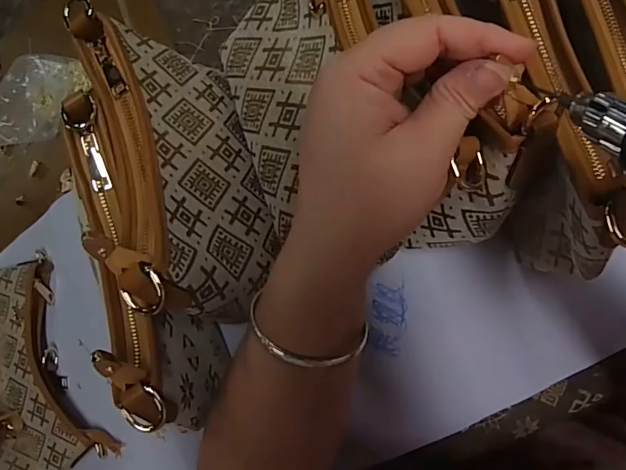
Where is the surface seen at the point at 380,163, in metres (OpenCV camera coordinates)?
(0.023, -0.025, 0.176)

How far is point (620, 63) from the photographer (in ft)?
0.70

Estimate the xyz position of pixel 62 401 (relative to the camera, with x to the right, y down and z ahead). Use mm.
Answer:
(-249, 151, 421)

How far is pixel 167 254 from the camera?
0.25 meters

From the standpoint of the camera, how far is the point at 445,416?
0.33 metres

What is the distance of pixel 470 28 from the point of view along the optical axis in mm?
170

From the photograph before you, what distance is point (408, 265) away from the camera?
1.165 feet

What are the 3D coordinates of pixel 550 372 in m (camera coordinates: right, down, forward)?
(0.161, 0.096, 0.308)

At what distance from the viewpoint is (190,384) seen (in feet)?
0.94

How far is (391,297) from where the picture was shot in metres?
0.36

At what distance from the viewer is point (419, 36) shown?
17.3cm

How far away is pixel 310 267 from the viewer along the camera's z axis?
0.670 feet
